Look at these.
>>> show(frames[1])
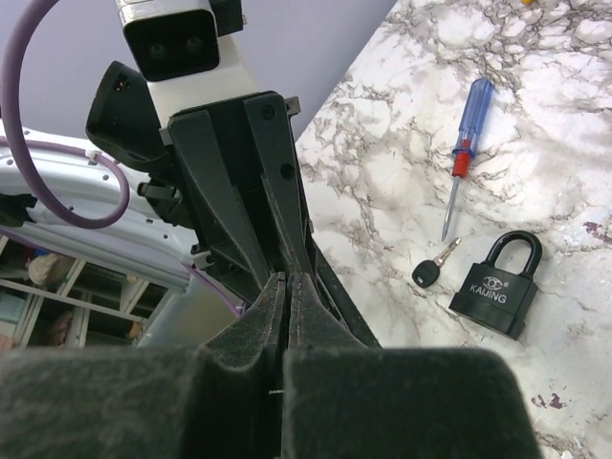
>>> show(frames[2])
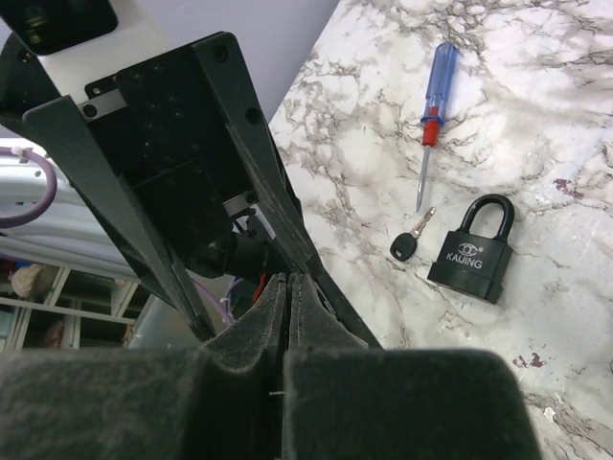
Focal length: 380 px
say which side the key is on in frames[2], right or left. Right.
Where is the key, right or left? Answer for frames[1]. Right.
